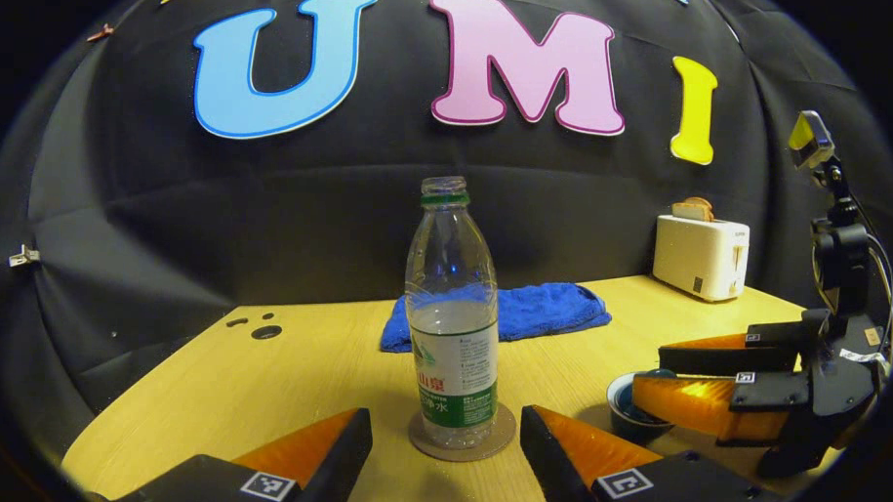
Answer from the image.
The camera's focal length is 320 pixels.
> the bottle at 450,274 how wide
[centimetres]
5.1 centimetres
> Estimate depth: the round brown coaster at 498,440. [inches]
8.3 inches
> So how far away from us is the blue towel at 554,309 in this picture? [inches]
17.3 inches
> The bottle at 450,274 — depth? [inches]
6.5 inches
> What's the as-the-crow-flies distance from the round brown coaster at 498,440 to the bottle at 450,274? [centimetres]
16.0 centimetres
